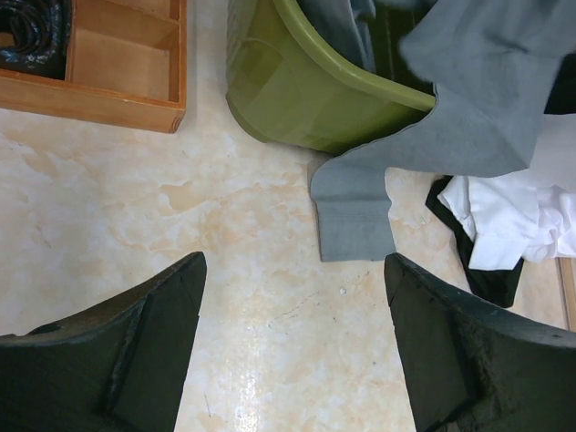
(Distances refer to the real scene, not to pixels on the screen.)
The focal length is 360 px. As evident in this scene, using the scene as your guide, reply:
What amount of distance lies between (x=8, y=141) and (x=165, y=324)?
270 mm

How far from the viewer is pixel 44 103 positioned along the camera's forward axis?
0.279 metres

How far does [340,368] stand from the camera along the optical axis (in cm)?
37.8

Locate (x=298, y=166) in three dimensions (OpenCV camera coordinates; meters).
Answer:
(0.012, -0.057, 0.409)

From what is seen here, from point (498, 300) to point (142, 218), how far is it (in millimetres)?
498

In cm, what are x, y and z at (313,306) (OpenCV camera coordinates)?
(2.7, 9.7, 37.9)

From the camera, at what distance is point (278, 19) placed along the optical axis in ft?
0.801

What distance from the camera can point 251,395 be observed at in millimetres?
328

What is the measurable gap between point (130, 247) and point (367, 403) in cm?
29.5

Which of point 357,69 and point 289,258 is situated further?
point 289,258

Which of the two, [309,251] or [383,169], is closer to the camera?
[309,251]

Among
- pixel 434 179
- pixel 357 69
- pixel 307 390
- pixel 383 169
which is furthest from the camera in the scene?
pixel 434 179

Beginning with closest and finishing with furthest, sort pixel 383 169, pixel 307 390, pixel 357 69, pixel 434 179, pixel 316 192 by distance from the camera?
pixel 357 69 < pixel 307 390 < pixel 316 192 < pixel 383 169 < pixel 434 179

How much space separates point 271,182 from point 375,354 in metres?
0.228

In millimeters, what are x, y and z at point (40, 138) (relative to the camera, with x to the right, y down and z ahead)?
(-202, -64, 292)

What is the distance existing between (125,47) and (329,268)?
30.3cm

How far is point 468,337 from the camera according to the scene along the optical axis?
0.249 ft

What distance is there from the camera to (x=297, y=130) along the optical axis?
34.5cm

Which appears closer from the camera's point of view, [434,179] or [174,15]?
[174,15]

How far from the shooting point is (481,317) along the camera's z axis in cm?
7.9

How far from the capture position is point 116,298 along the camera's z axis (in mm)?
98

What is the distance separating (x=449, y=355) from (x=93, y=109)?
1.030 ft

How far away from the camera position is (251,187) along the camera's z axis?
37.4 cm
